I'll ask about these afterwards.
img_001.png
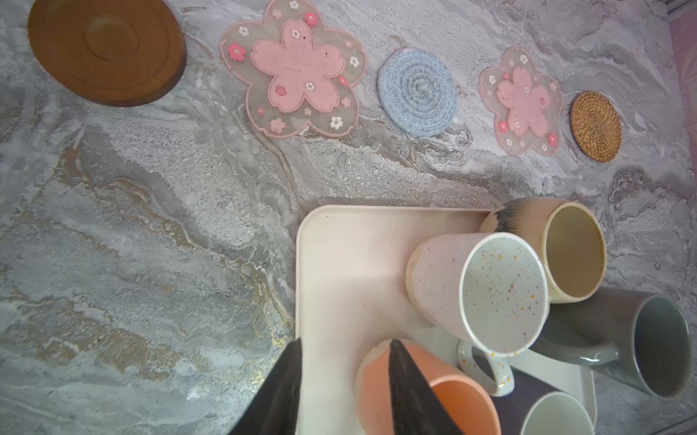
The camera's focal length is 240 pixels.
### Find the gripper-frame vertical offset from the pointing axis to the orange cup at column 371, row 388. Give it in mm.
Down: 127 millimetres.

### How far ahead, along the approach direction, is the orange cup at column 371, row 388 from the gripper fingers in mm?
60 millimetres.

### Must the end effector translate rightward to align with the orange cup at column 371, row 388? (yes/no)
Yes.

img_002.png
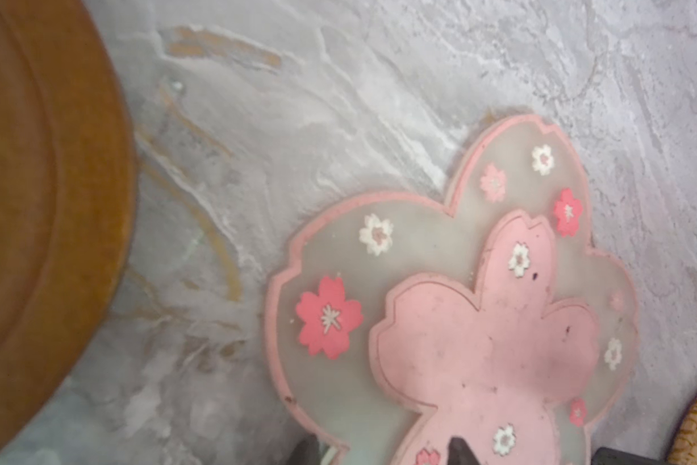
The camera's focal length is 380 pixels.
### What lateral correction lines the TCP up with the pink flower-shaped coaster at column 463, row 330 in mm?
Right: 25 millimetres.

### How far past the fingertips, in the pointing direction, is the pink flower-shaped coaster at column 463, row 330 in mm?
31 millimetres.

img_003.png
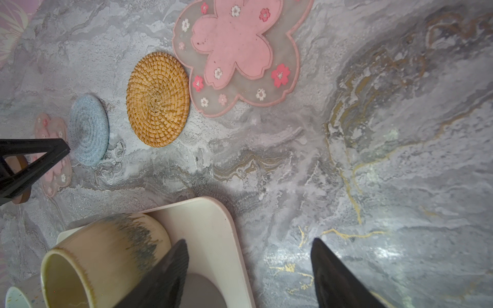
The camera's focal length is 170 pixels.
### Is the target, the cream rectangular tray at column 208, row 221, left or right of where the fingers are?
Left.

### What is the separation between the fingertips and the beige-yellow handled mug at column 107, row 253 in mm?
137 millimetres.

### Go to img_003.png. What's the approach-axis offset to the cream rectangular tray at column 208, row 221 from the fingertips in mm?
78 millimetres.

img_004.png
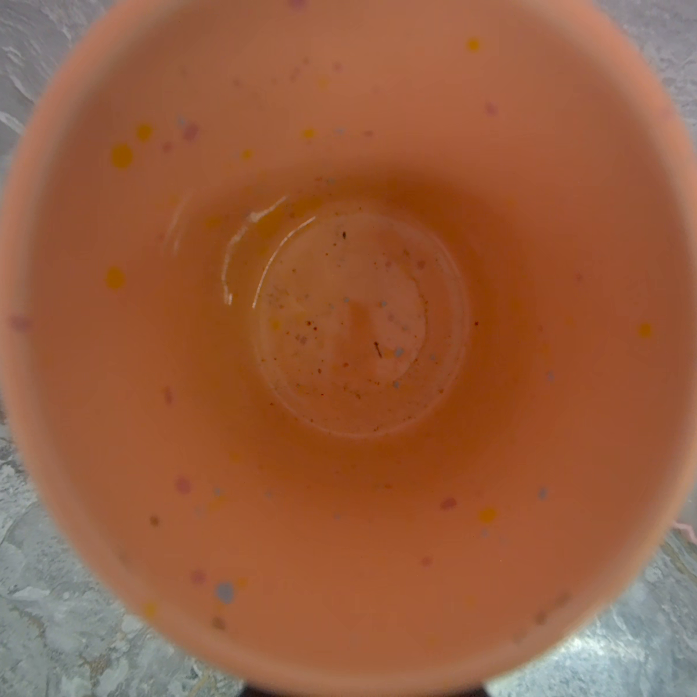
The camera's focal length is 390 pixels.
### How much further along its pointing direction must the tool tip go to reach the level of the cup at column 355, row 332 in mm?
56 millimetres.

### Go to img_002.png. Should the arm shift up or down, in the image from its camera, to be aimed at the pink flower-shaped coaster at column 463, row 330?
Up.

